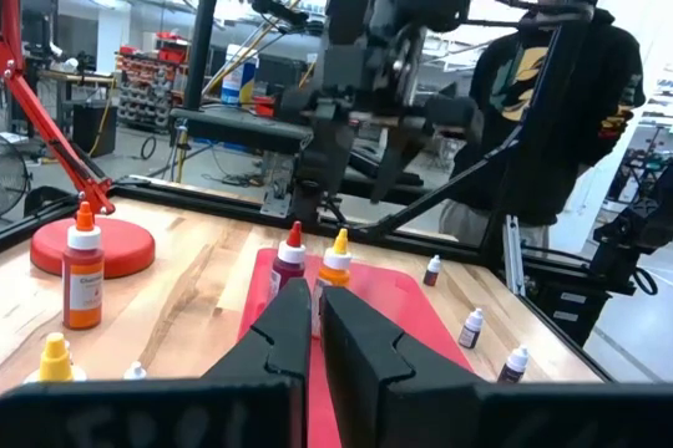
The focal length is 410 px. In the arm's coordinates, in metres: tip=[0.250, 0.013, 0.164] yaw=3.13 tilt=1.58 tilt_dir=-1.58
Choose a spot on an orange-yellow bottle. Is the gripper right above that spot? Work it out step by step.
Orange-yellow bottle: at (333, 274)
Spot straight below the gripper: below the picture
Offset right in the picture ≈ 0.064 m
Offset up in the picture ≈ 0.287 m
Picture right, in the arm's axes = (cos(yaw), sin(yaw)) = (cos(3.13), sin(3.13)) = (-1.000, 0.012)
Picture up, in the arm's axes = (-sin(yaw), cos(yaw)) = (-0.012, -1.000)
Move = offset right · picture right + offset up · picture up = 0.064 · (-1.000, 0.012) + 0.287 · (-0.012, -1.000) = (-0.067, -0.286) m
Goal = tip + move = (0.250, 0.013) + (-0.067, -0.286) = (0.183, -0.273) m
Length of the move = √((-0.067)² + (-0.286)²) = 0.294 m
Lined up (within 0.02 m)? 0.294 ≥ 0.02, so no
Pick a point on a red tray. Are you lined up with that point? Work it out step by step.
Red tray: at (385, 286)
Spot straight below the gripper: below the picture
Offset right in the picture ≈ 0.155 m
Offset up in the picture ≈ 0.376 m
Picture right, in the arm's axes = (cos(yaw), sin(yaw)) = (cos(3.13), sin(3.13)) = (-1.000, 0.012)
Picture up, in the arm's axes = (-sin(yaw), cos(yaw)) = (-0.012, -1.000)
Move = offset right · picture right + offset up · picture up = 0.155 · (-1.000, 0.012) + 0.376 · (-0.012, -1.000) = (-0.160, -0.374) m
Goal = tip + move = (0.250, 0.013) + (-0.160, -0.374) = (0.090, -0.361) m
Length of the move = √((-0.160)² + (-0.374)²) = 0.407 m
Lined up (within 0.02 m)? 0.407 ≥ 0.02, so no
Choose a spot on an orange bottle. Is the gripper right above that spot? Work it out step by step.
Orange bottle: at (84, 255)
Spot straight below the gripper: below the picture
Offset right in the picture ≈ -0.170 m
Offset up in the picture ≈ 0.231 m
Picture right, in the arm's axes = (cos(yaw), sin(yaw)) = (cos(3.13), sin(3.13)) = (-1.000, 0.012)
Picture up, in the arm's axes = (-sin(yaw), cos(yaw)) = (-0.012, -1.000)
Move = offset right · picture right + offset up · picture up = -0.170 · (-1.000, 0.012) + 0.231 · (-0.012, -1.000) = (0.167, -0.233) m
Goal = tip + move = (0.250, 0.013) + (0.167, -0.233) = (0.417, -0.220) m
Length of the move = √(0.167² + (-0.233)²) = 0.287 m
Lined up (within 0.02 m)? 0.287 ≥ 0.02, so no
